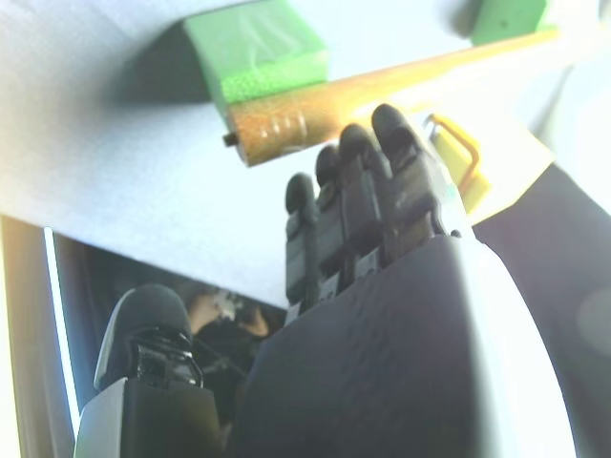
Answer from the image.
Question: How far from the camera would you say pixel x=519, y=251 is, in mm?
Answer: 777 mm.

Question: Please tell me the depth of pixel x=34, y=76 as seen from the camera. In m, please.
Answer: 0.155 m.

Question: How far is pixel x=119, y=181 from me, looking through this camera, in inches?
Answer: 9.1 in.

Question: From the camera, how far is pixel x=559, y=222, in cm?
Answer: 70.2 cm.

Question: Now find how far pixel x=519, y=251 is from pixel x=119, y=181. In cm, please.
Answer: 83.6 cm.

